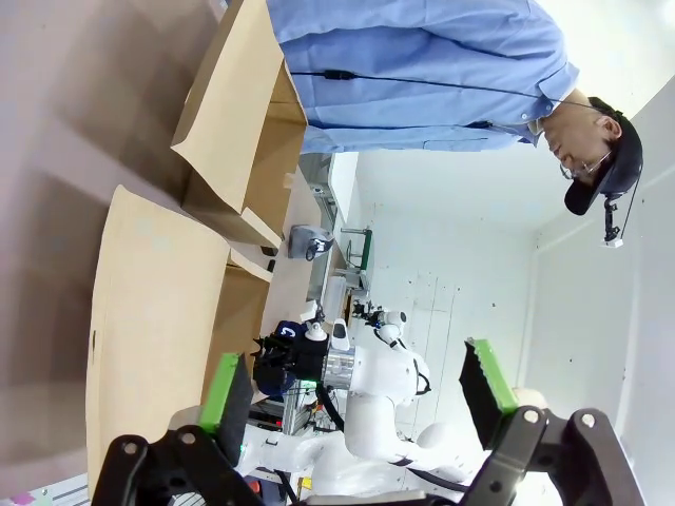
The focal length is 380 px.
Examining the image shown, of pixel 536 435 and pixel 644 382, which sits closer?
pixel 536 435

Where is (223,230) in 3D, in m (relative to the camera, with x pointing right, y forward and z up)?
(-0.178, 0.575, 0.044)

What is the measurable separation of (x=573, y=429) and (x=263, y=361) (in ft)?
2.060

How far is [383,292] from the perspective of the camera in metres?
3.633

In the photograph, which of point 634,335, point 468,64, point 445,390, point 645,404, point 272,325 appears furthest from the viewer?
point 445,390

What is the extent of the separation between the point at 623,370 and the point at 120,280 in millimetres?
2861

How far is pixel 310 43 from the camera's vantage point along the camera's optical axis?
655 millimetres

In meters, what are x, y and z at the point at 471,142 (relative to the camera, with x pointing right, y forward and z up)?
(0.303, 0.801, 0.261)

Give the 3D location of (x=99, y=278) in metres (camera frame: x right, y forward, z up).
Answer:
(-0.167, 0.233, -0.014)

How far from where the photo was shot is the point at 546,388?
2.993 meters

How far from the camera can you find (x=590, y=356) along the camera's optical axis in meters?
2.469

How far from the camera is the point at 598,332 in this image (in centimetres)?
242.2

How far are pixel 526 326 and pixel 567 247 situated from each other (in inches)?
35.99

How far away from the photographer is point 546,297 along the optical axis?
3337 mm

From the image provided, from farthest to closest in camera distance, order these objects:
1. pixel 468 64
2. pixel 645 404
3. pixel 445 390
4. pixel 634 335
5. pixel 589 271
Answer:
1. pixel 445 390
2. pixel 589 271
3. pixel 634 335
4. pixel 645 404
5. pixel 468 64

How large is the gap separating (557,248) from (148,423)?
3768 mm

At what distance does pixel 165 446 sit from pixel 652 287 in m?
2.779

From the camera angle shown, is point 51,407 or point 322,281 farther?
point 322,281

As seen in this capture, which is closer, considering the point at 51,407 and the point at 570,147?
the point at 51,407

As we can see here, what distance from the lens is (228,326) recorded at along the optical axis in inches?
23.90

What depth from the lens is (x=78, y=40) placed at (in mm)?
235

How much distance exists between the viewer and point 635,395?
6.008ft

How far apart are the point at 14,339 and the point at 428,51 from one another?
2.386 ft
